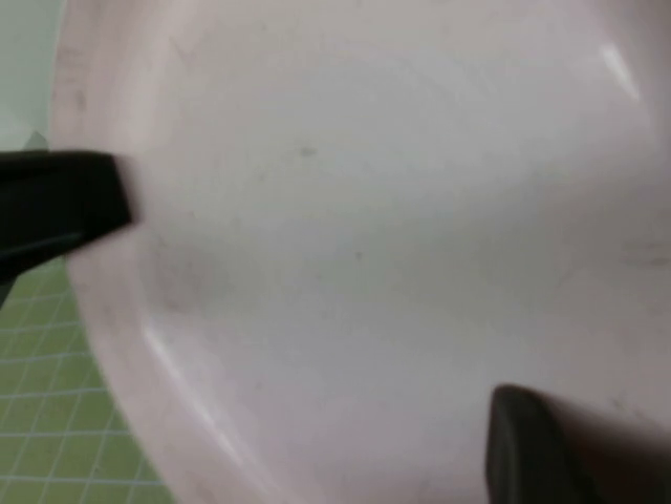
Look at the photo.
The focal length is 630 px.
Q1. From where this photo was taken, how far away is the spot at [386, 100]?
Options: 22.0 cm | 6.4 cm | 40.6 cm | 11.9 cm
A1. 11.9 cm

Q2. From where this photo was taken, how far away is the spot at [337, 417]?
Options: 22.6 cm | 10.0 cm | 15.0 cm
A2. 15.0 cm

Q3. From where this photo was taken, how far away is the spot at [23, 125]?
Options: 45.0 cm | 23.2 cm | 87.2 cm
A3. 87.2 cm

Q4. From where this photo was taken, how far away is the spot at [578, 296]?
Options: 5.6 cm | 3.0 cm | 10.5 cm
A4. 10.5 cm

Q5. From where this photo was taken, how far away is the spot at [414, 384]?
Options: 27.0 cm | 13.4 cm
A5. 13.4 cm

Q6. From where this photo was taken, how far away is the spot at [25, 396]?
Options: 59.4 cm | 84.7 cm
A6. 59.4 cm

